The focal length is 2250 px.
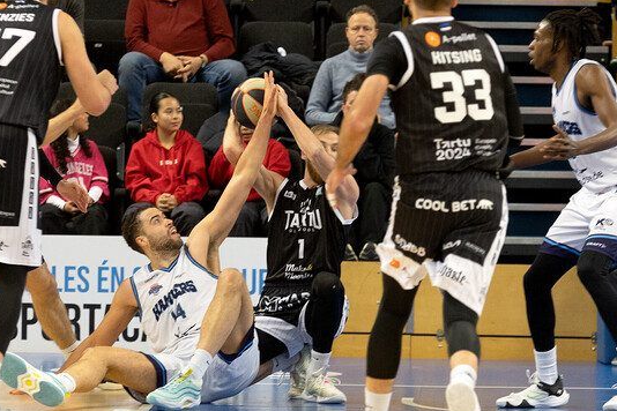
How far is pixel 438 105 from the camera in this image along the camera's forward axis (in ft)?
27.1

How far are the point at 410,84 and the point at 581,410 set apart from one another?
374cm

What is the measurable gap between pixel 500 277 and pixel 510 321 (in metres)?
0.33

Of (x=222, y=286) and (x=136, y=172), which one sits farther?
(x=136, y=172)

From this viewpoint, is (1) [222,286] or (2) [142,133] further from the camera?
(2) [142,133]

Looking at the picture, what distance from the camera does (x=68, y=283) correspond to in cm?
1628

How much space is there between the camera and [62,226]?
16.6 metres

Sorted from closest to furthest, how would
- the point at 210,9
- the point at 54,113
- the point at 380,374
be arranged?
the point at 380,374 → the point at 54,113 → the point at 210,9

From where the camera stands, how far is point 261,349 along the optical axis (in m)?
11.7

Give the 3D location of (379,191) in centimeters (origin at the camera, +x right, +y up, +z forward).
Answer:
(53, 11, 1663)

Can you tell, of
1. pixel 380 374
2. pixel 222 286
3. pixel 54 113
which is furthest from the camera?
pixel 54 113

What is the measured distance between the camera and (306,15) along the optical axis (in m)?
20.1

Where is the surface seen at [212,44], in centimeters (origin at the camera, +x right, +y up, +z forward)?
(-83, 138, 1926)

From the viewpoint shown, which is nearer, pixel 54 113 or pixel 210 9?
pixel 54 113

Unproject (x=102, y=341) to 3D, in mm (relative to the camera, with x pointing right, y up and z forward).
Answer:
(-1061, -699, 11552)

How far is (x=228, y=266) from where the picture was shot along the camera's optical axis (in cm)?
1612

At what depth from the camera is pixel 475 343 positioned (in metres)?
8.10

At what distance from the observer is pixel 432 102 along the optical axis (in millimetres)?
8262

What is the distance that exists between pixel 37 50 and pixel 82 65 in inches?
8.2

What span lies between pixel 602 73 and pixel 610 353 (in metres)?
4.97

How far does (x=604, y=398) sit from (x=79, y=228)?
17.3 ft

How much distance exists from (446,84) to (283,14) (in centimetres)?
1198

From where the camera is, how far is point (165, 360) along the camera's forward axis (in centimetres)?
1115
